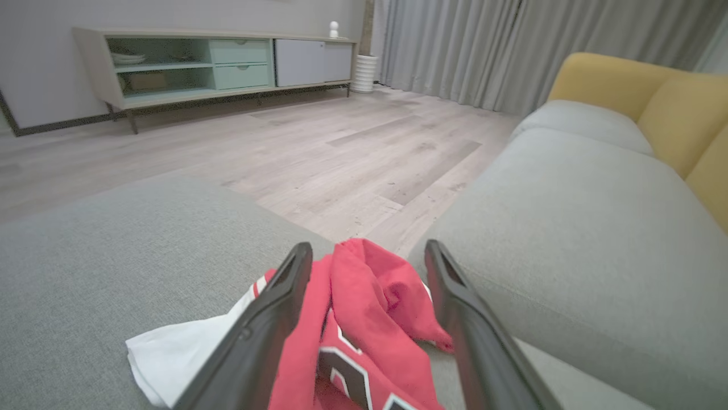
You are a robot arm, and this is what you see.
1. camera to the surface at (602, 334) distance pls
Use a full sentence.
Looking through the camera, the surface at (602, 334) is about 335 millimeters away.
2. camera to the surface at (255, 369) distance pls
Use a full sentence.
Looking through the camera, the surface at (255, 369) is about 62 millimeters away.
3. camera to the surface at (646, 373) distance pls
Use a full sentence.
Looking through the camera, the surface at (646, 373) is about 311 millimeters away.
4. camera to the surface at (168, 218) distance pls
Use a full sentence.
Looking through the camera, the surface at (168, 218) is about 367 millimeters away.
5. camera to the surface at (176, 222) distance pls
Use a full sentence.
Looking through the camera, the surface at (176, 222) is about 360 millimeters away.
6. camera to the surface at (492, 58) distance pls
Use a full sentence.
Looking through the camera, the surface at (492, 58) is about 2886 millimeters away.
